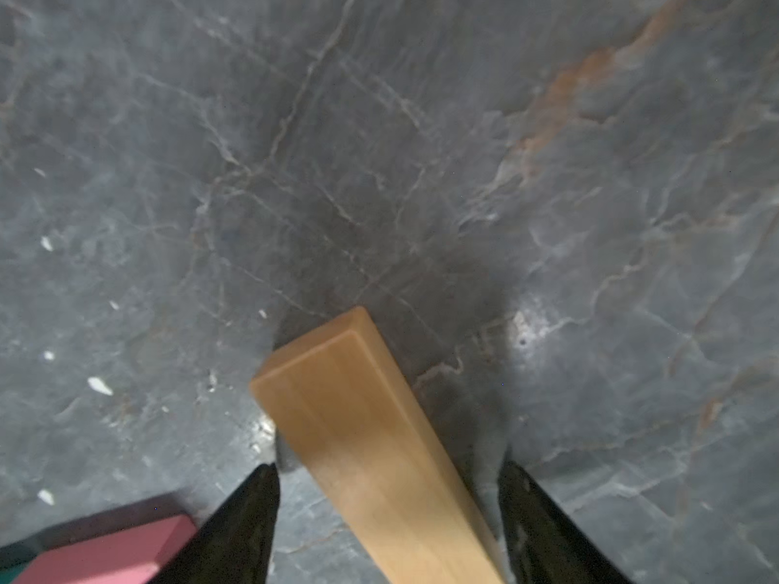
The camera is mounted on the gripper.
Calculate the end-effector-frame translation, excluding approach, that aligns the gripper with the pink block at pixel (120,558). Use millimetres. Use signs: + is right and down.
[-85, +25]
